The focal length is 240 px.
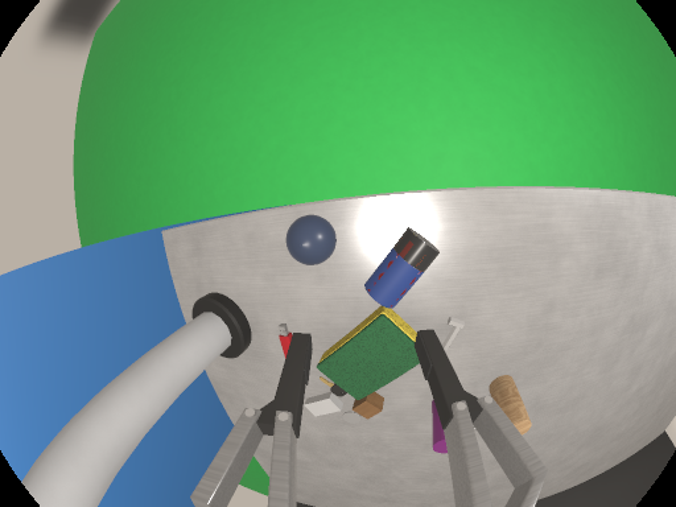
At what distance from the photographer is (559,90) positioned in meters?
0.68

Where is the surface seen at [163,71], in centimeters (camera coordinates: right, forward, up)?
(-143.9, 122.8, 149.3)

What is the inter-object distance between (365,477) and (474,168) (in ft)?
3.84

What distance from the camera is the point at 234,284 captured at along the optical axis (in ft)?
0.88

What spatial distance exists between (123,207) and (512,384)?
276.1 centimetres

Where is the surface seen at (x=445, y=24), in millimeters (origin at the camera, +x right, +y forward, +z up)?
(552, 761, 1174)

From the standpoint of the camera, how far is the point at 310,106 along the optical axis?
1062 mm

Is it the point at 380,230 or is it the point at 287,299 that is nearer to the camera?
the point at 380,230

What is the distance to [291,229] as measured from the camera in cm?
19.2

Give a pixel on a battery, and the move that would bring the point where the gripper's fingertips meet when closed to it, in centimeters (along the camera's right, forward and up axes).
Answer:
(400, 268), offset (3.1, 3.7, 4.2)

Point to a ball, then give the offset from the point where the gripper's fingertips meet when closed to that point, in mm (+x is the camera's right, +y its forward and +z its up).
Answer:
(310, 239), offset (-37, 41, 64)

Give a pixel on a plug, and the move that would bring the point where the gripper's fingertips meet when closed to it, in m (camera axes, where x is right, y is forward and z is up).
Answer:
(284, 338), offset (-0.075, 0.110, -0.040)

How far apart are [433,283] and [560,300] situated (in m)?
0.15

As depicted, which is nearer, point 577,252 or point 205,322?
point 577,252

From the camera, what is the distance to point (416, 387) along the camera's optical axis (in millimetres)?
239

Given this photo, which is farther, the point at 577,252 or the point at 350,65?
the point at 350,65

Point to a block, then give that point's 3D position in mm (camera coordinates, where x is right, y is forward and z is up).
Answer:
[369, 405], at (35, 236, -172)

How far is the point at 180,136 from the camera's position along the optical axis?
130.8cm

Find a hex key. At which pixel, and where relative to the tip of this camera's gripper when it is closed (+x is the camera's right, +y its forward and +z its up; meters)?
[453, 332], offset (0.093, 0.063, -0.021)

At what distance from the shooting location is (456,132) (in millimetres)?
924

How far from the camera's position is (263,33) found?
1.00m

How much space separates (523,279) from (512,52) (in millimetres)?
1381

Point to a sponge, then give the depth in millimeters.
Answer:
(371, 354), 210 millimeters
